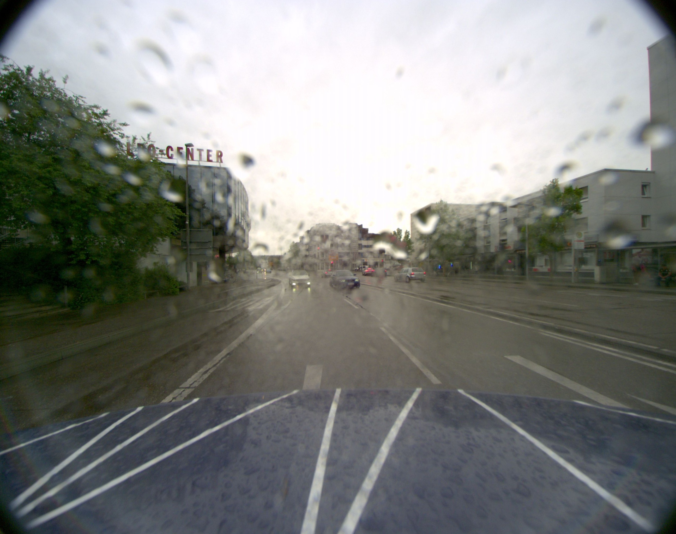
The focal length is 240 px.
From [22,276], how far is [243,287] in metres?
14.7

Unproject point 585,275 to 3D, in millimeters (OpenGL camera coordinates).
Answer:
(21968, -541, -21167)

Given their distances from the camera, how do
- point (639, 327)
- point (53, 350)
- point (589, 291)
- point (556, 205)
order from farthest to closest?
point (556, 205) → point (589, 291) → point (639, 327) → point (53, 350)

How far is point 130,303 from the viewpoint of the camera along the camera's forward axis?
40.6ft

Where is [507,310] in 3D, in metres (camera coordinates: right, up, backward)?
(5.99, -1.45, -8.48)

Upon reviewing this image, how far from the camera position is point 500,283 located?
19016mm

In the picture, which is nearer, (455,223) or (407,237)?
(455,223)

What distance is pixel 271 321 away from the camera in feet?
26.0

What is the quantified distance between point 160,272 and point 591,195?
34.6 meters

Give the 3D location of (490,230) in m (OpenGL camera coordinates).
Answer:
(20.31, 5.23, -31.83)

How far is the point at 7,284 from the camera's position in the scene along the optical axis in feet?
30.3

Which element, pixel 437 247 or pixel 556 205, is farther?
pixel 437 247

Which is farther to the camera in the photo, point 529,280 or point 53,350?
point 529,280

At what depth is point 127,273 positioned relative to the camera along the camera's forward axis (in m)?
12.3

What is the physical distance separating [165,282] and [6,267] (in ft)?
21.8

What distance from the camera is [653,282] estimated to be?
46.6 feet

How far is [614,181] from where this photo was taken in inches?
777

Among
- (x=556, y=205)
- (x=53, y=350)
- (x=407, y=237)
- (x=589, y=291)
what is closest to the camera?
(x=53, y=350)

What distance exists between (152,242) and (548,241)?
86.9 feet

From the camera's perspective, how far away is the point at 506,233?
29.6 metres

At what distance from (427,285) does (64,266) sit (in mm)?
21027

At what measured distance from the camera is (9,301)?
8.58 meters

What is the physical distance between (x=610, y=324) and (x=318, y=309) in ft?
28.8
